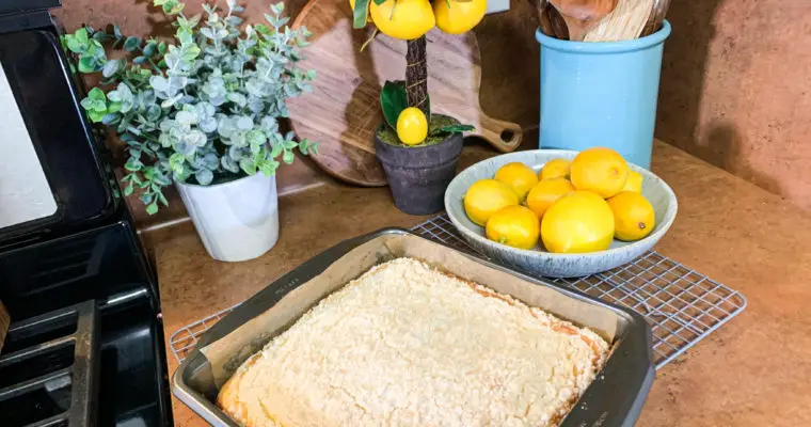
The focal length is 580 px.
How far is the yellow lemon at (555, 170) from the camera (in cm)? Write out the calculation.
Edges: (539, 171), (570, 169)
Physical size ≈ 4.2 cm
Size in pixels = √((570 − 539)² + (171 − 169)²) = 31 px
Distance from the camera = focal length × physical size / size in pixels = 580 × 4.2 / 31 = 78.6 cm
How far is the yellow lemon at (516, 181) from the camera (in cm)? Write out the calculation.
Edges: (501, 166), (530, 190)
Physical size ≈ 5.2 cm
Size in pixels = √((530 − 501)² + (190 − 166)²) = 38 px
Distance from the camera = focal length × physical size / size in pixels = 580 × 5.2 / 38 = 79.4 cm
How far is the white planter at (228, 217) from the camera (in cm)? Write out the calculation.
Edges: (177, 187), (277, 187)
Physical size ≈ 13.7 cm
Size in pixels = 277 − 177 = 100 px
Distance from the camera = focal length × physical size / size in pixels = 580 × 13.7 / 100 = 79.5 cm
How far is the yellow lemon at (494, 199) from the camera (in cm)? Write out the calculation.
Edges: (467, 216), (511, 187)
Physical size ≈ 6.9 cm
Size in pixels = √((511 − 467)² + (216 − 187)²) = 53 px
Distance from the camera = focal length × physical size / size in pixels = 580 × 6.9 / 53 = 75.5 cm
